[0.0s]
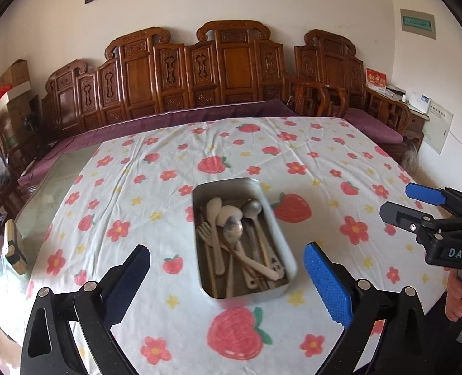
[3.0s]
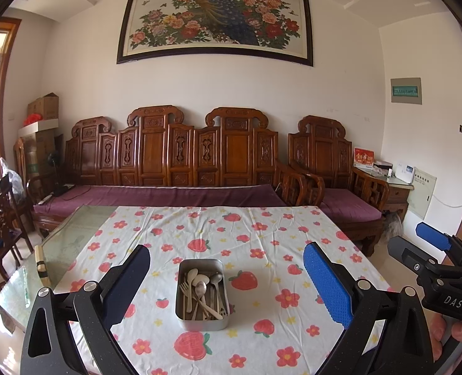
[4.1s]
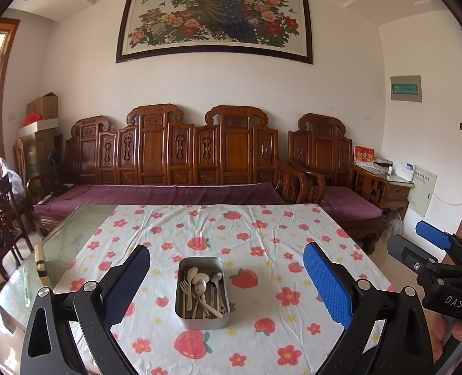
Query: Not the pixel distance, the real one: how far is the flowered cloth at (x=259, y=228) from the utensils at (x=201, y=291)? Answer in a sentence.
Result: That's roughly 39.2cm.
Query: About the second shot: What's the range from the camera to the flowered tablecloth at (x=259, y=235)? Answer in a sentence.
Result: The camera is 74.3cm from the flowered tablecloth at (x=259, y=235).
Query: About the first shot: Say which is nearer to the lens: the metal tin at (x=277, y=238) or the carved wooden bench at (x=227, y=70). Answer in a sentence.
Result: The metal tin is in front.
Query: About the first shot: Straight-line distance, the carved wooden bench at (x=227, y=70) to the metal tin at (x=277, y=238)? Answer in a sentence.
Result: They're about 125.5cm apart.
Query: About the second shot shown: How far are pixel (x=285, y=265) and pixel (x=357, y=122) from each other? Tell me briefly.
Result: About 179.8cm apart.
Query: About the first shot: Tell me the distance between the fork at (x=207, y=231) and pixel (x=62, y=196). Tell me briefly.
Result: Close to 48.9cm.
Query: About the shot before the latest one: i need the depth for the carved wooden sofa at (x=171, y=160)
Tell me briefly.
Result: Roughly 152.7cm from the viewpoint.
